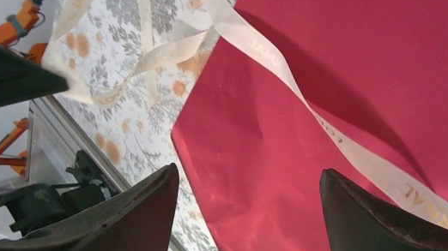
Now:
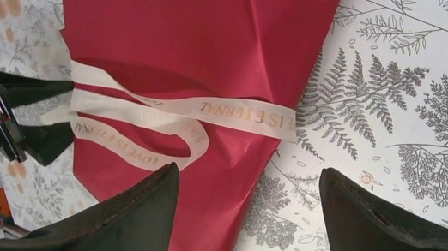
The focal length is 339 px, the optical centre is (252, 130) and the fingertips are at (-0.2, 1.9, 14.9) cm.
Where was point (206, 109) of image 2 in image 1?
[412, 197]
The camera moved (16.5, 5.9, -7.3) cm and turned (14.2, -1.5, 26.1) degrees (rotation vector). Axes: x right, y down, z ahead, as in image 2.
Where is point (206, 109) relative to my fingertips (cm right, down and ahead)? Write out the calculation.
Match in image 1: (412, 197)
Lens distortion: small
Corrected for the turn = (412, 197) rotated by (-14.2, 1.5, -26.1) degrees = (466, 201)
Parallax in x = 466 - 206 = 260 px
Pixels from centre = 466 - 252 = 214 px
Depth = (focal length * move right - pixels from centre * move ahead) / parallax = (339 * 16.5 - 214 * (-7.3)) / 260 = (5593.5 - (-1562.2)) / 260 = 7155.7 / 260 = 27.5 cm
Right of the camera = (x - centre x) * depth / focal length = (206 - 252) * 27.5 / 339 = -3.7 cm
Down from the camera = (y - centre y) * depth / focal length = (109 - 130) * 27.5 / 339 = -1.7 cm
From the fingertips = (right, down, depth) - fingertips = (-3.7, -1.7, 27.5) - (-0.2, 1.9, 14.9) = (-3.5, -3.6, 12.6) cm
Would the fingertips close on that exact spot? no
